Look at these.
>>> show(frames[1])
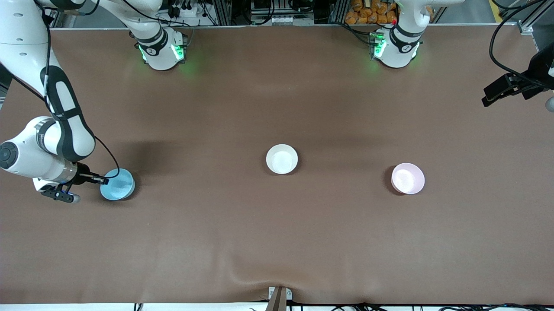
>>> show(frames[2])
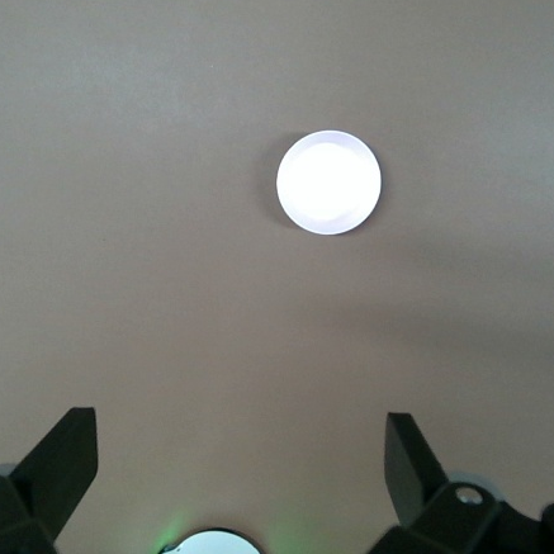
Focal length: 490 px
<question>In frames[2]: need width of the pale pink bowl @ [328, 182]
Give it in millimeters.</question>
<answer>124 mm</answer>
